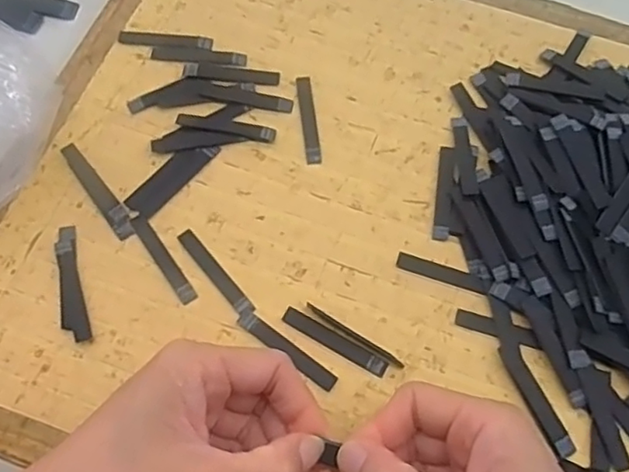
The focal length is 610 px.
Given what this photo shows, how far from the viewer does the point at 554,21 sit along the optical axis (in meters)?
0.424

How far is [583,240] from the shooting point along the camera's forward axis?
0.336m

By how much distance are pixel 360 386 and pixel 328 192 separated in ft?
0.376

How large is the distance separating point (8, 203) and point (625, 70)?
38.8 cm

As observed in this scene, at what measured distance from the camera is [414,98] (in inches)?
15.44

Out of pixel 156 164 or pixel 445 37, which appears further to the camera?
pixel 445 37

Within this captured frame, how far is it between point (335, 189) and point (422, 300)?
82 millimetres

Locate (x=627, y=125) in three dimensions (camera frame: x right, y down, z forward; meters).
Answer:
(0.187, -0.066, 0.368)

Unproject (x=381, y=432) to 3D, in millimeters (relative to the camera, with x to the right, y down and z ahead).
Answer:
(29, 86, 268)

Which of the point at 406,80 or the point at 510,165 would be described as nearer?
the point at 510,165

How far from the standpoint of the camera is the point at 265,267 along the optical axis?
343 millimetres

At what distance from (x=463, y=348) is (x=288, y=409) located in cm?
11.1

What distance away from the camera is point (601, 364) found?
1.053ft

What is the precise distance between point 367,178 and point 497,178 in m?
0.076

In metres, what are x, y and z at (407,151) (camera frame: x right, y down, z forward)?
(0.057, -0.052, 0.376)

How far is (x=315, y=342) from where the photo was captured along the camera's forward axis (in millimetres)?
327

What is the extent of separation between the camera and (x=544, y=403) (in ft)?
1.029

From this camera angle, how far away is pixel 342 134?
380mm

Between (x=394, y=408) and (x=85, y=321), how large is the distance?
0.552 feet

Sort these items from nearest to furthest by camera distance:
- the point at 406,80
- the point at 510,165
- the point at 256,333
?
the point at 256,333, the point at 510,165, the point at 406,80

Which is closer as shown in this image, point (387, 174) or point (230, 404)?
point (230, 404)

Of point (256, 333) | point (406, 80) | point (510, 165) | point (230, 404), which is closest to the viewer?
point (230, 404)

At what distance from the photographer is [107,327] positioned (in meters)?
0.326
